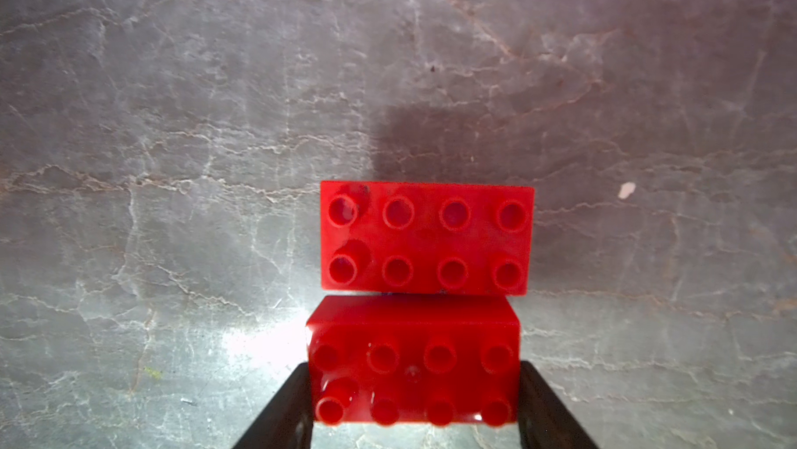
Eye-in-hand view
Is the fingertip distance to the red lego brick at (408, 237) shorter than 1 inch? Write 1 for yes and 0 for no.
0
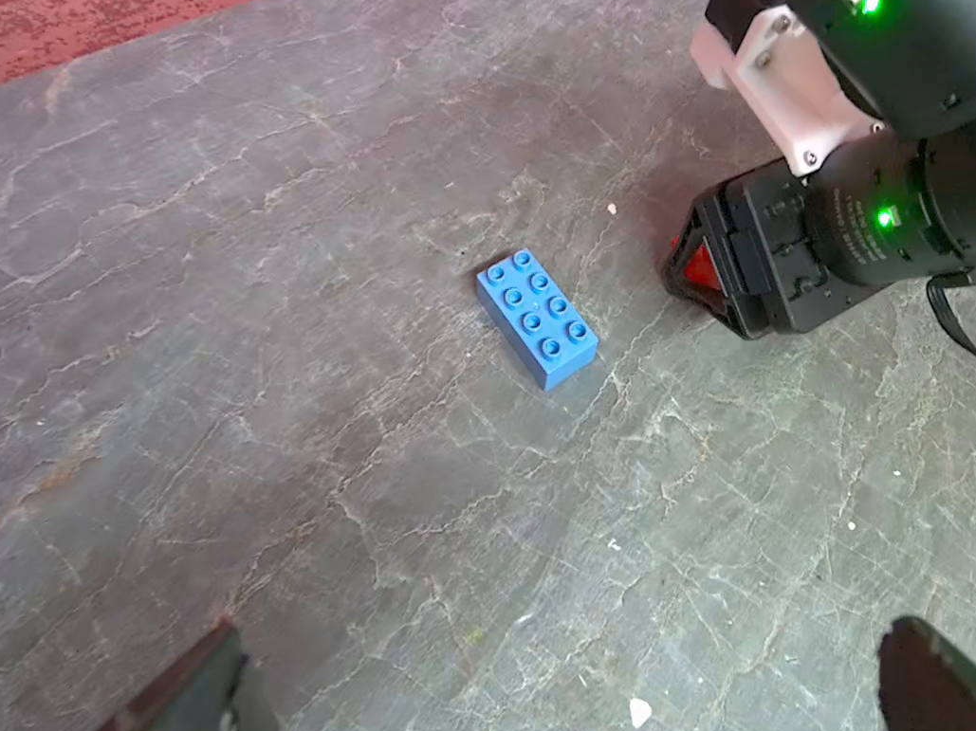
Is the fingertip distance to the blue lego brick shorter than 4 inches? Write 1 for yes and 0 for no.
0
